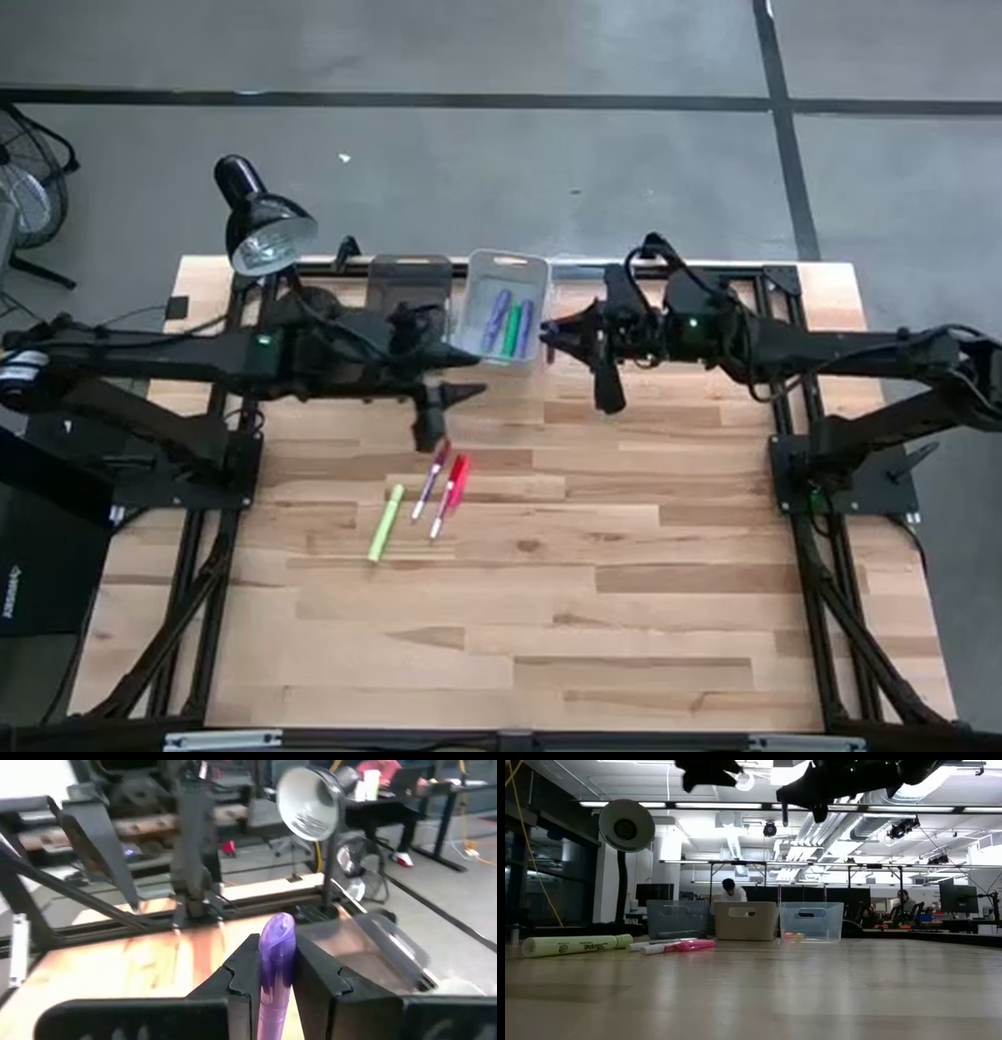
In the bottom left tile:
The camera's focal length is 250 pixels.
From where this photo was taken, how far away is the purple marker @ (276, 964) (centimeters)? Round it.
9 cm

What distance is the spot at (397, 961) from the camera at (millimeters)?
435 mm

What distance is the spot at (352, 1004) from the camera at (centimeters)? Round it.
5 cm

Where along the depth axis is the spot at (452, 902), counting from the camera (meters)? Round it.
2.08 m

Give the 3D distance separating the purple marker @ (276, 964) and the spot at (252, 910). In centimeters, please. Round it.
55 cm

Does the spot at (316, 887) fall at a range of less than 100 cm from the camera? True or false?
True

